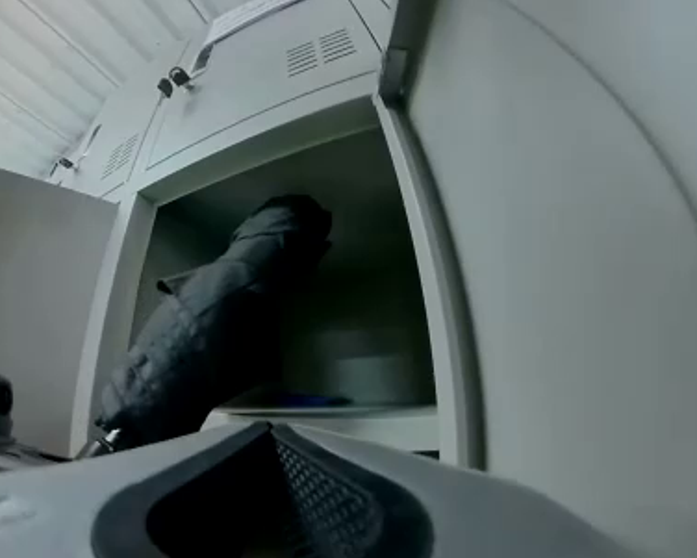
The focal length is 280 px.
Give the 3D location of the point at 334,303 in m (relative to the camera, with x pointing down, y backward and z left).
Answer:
(0.048, -0.558, 0.027)

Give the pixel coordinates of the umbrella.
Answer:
(206, 319)

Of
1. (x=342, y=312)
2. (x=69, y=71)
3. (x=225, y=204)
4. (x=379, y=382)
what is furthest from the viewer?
(x=69, y=71)

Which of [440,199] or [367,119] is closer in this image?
[440,199]

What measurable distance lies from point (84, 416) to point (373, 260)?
458 millimetres

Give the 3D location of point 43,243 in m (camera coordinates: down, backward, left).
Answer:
(-0.037, -0.162, 0.275)

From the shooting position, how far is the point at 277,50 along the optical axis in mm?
257

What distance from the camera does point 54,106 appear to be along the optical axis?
1085 millimetres

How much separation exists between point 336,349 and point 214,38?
58.6 centimetres

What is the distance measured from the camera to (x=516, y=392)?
95 millimetres

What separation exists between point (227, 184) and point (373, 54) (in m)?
0.19

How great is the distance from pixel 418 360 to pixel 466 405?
15.52 inches

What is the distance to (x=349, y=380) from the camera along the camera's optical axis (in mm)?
497

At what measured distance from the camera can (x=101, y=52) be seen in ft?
3.17

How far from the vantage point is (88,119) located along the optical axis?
129.9 cm

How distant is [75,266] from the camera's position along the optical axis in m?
0.18

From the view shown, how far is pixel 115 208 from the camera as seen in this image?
0.750 ft

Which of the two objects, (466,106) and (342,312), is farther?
(342,312)
